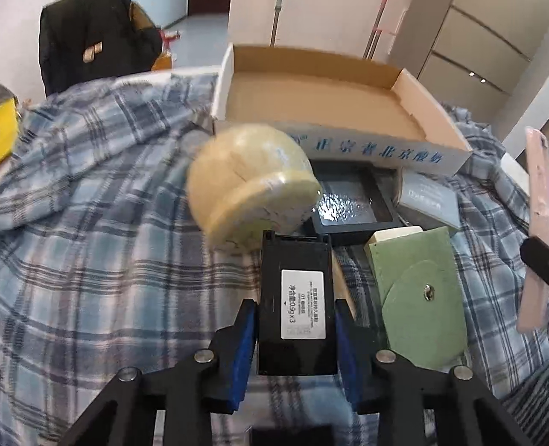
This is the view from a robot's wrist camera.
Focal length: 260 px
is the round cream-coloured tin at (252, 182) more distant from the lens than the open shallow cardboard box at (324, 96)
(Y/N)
N.

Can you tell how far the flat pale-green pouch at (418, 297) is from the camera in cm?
14

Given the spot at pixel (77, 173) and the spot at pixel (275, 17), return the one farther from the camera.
spot at pixel (275, 17)

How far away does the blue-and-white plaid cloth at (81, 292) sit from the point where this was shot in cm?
13

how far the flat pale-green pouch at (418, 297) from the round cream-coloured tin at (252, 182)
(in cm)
12

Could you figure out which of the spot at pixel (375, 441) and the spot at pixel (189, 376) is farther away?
spot at pixel (375, 441)

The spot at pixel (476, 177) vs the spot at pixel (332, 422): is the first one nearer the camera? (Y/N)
N.

